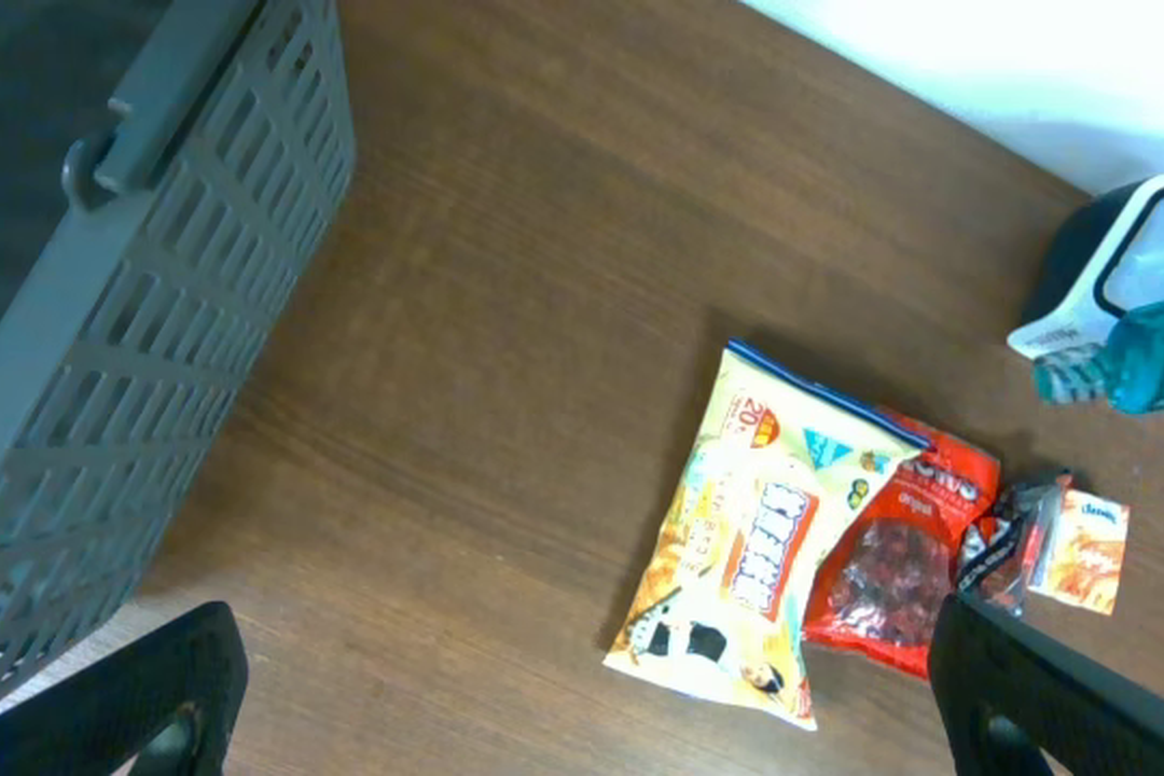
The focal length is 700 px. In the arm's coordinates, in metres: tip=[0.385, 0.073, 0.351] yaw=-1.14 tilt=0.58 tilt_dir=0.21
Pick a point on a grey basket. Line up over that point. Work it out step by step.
Grey basket: pixel (61, 442)
Going straight down, the gripper lands at: (512, 503)
Error right in the image: about -0.158 m
Error up in the image: about 0.030 m
Image right, in the arm's axes = (cos(yaw), sin(yaw)) = (cos(-1.14), sin(-1.14)) = (0.418, -0.909)
Image up, in the arm's axes = (-sin(yaw), cos(yaw)) = (0.909, 0.418)
Move = error right * image right + error up * image up = -0.158 * (0.418, -0.909) + 0.030 * (0.909, 0.418) = (-0.039, 0.156) m
New position = tip + move = (0.385, 0.073) + (-0.039, 0.156) = (0.346, 0.229) m
Length of the move = sqrt((-0.039)^2 + 0.156^2) = 0.161 m
Lined up to begin with (within 0.02 m)? 0.161 >= 0.02, so no
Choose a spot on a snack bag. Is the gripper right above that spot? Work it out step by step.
Snack bag: pixel (798, 451)
Going straight down, the gripper lands at: (512, 503)
Error right in the image: about 0.174 m
Error up in the image: about 0.034 m
Image right, in the arm's axes = (cos(yaw), sin(yaw)) = (cos(-1.14), sin(-1.14)) = (0.418, -0.909)
Image up, in the arm's axes = (-sin(yaw), cos(yaw)) = (0.909, 0.418)
Move = error right * image right + error up * image up = 0.174 * (0.418, -0.909) + 0.034 * (0.909, 0.418) = (0.104, -0.144) m
New position = tip + move = (0.385, 0.073) + (0.104, -0.144) = (0.489, -0.071) m
Length of the move = sqrt(0.104^2 + (-0.144)^2) = 0.178 m
Lined up (within 0.02 m)? 0.178 >= 0.02, so no
